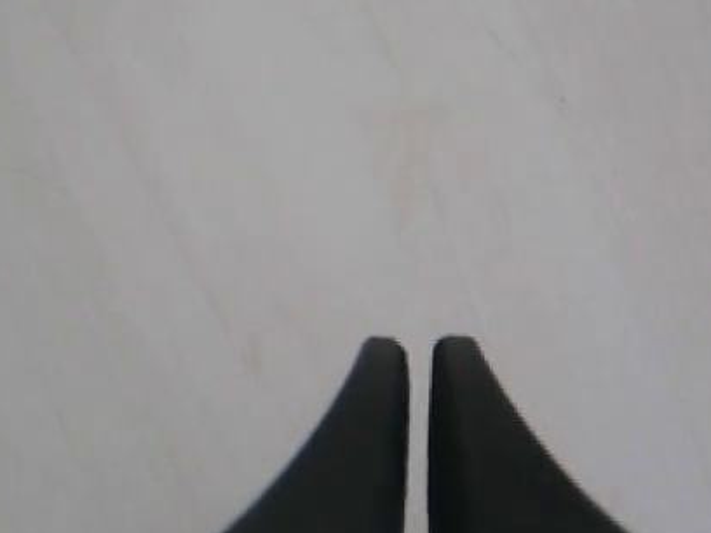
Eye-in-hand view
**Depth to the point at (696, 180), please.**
24.1 centimetres

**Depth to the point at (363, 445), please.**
9.0 centimetres

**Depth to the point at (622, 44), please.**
23.7 centimetres

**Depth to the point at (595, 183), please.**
24.4 centimetres

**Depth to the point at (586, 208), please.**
24.5 centimetres

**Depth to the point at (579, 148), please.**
24.3 centimetres

